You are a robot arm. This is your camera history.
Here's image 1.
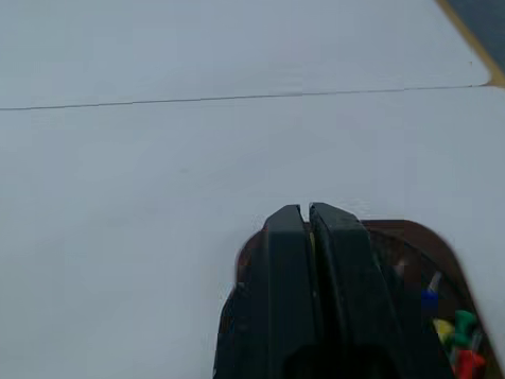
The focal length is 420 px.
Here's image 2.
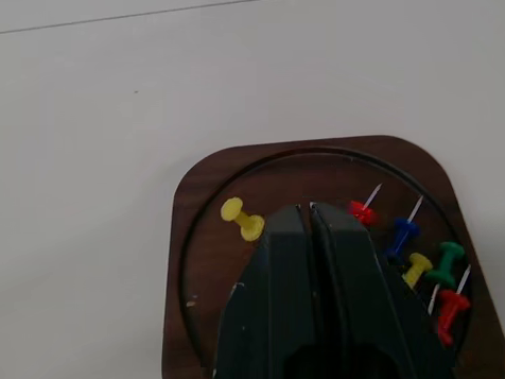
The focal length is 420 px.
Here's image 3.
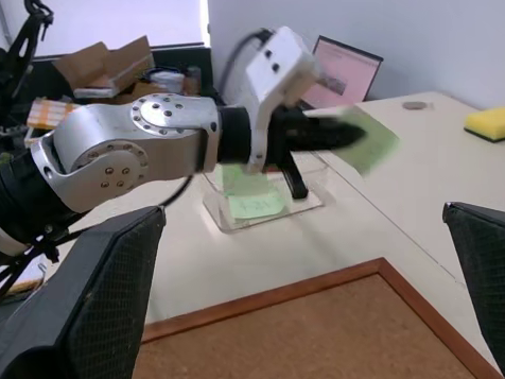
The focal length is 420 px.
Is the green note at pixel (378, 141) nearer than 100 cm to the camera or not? yep
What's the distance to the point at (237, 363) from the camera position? 31.8 cm
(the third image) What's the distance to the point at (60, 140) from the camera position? 27.9 cm
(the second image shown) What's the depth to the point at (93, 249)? 14.7 cm
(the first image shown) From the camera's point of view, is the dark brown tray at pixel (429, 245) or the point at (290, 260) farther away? the dark brown tray at pixel (429, 245)
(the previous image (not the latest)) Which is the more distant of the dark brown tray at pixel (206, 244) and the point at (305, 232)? the dark brown tray at pixel (206, 244)
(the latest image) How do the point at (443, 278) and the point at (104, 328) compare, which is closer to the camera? the point at (104, 328)
